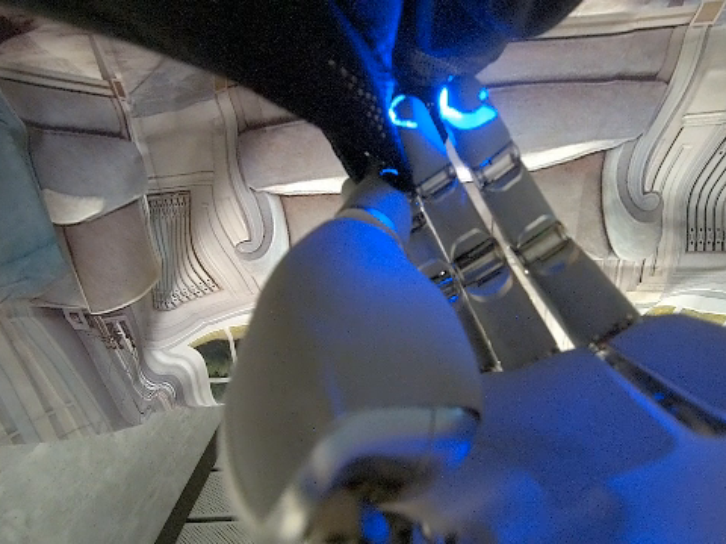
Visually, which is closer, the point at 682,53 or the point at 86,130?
the point at 682,53

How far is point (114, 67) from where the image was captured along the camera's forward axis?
538 mm

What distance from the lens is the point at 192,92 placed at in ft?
1.710

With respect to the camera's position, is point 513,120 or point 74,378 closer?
point 513,120

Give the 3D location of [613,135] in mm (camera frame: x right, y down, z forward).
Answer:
(368, -184, 470)

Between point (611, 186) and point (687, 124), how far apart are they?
110mm

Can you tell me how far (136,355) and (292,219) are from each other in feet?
1.449

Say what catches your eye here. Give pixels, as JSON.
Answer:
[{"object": "backpack", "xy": [357, 61]}]

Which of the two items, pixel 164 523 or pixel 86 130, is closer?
pixel 86 130

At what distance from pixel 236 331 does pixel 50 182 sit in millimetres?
374

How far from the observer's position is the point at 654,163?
0.481 meters

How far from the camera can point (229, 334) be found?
756mm

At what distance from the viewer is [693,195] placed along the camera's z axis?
490mm

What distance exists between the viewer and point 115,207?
611 millimetres

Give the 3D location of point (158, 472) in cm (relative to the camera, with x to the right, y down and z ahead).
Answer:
(-77.5, 70.8, 132.1)

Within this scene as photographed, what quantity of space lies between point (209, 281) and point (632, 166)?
716 millimetres

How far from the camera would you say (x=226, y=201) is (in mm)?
525

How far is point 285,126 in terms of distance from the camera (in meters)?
0.471
